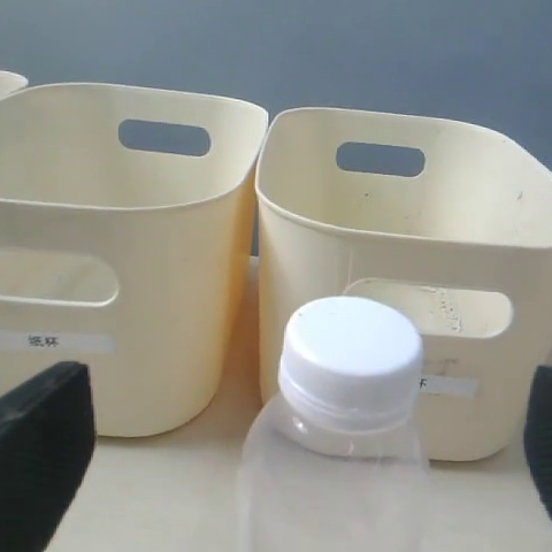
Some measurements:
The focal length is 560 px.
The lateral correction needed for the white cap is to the right.
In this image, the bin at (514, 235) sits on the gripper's right.
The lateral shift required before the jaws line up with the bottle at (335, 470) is 0.6 cm right.
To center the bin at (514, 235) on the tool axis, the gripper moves 13.6 cm right and 5.1 cm down.
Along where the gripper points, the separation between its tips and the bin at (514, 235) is 25.8 cm.
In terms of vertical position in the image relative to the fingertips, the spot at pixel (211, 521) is further down.
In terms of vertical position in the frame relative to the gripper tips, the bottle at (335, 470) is further down.
